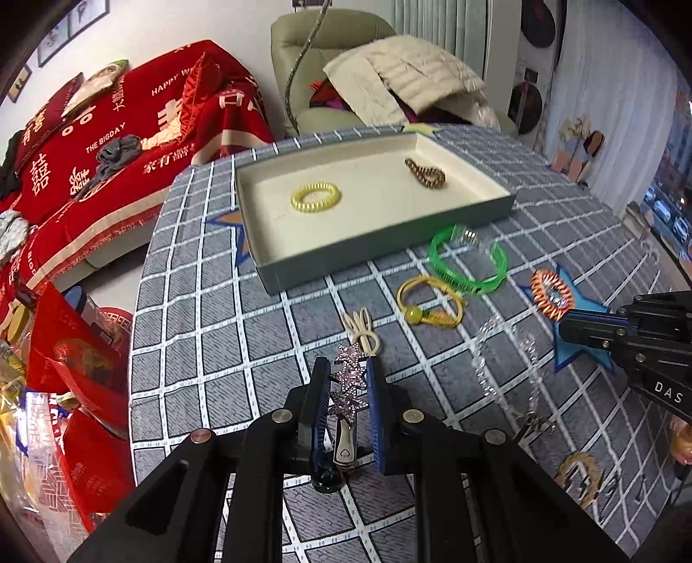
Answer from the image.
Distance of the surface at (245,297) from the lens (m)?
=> 0.214 m, roughly.
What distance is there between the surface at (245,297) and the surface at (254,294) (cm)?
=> It comes to 0.8 cm.
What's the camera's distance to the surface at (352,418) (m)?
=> Around 0.112 m.
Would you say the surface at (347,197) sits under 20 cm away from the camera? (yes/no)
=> no
